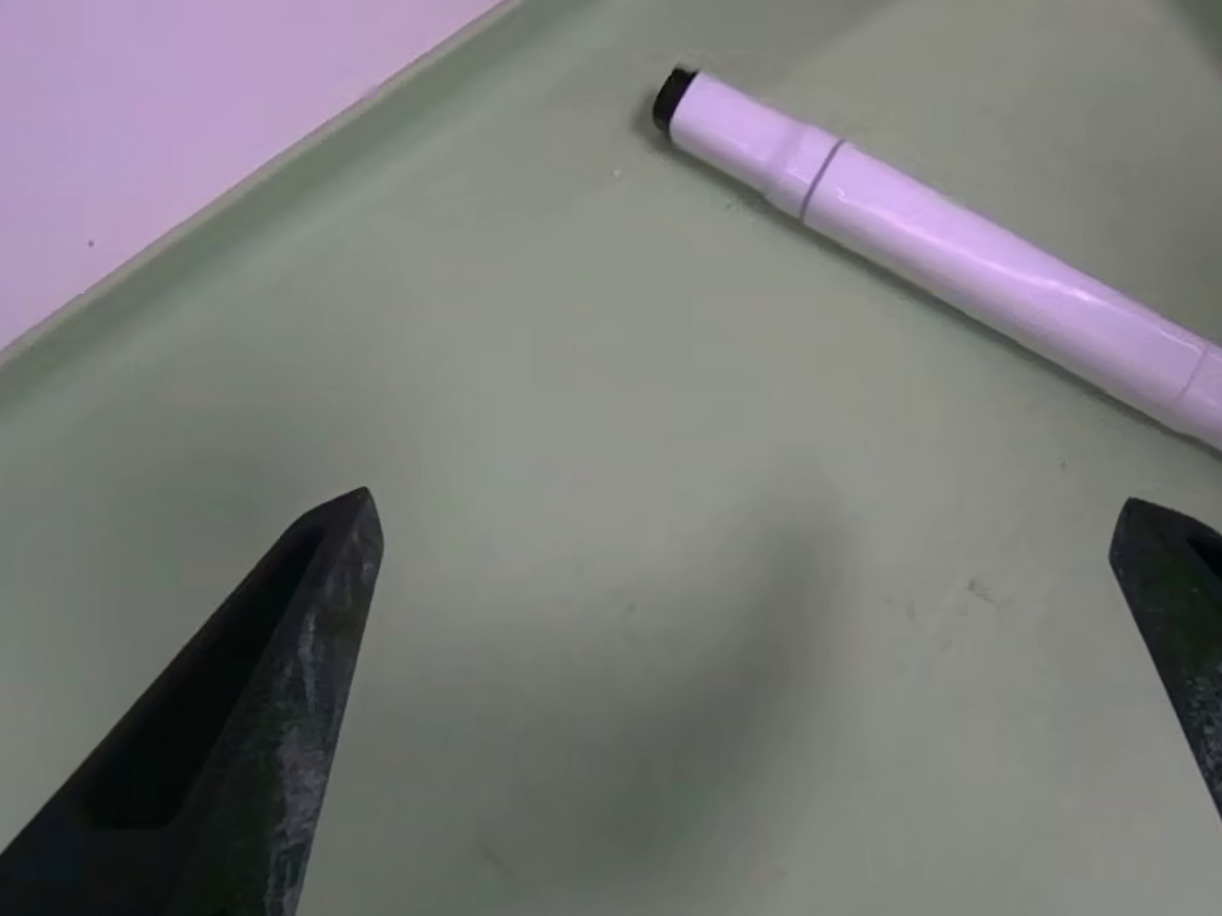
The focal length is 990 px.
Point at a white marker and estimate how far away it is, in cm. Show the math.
Pixel: (817, 178)
Opposite edges: (986, 323), (1030, 244)
Apparent span = √((1030 - 986)² + (323 - 244)²) = 90 px
Real span ≈ 1.6 cm
Distance = focal length · real span / apparent span = 990 · 1.6 / 90 = 17.6 cm
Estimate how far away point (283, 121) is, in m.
0.216
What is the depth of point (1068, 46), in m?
0.203
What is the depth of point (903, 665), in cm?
19.7
